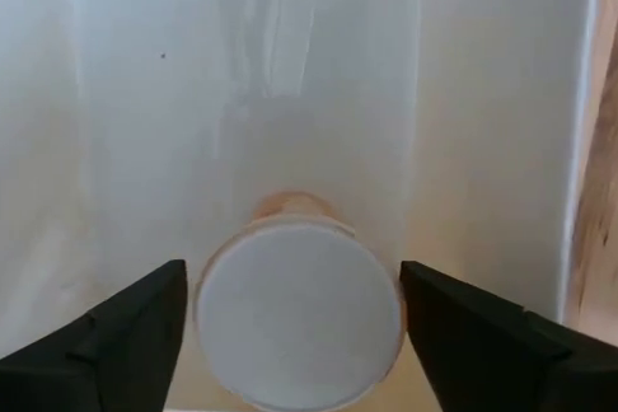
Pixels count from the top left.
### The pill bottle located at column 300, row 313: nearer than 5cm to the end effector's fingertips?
yes

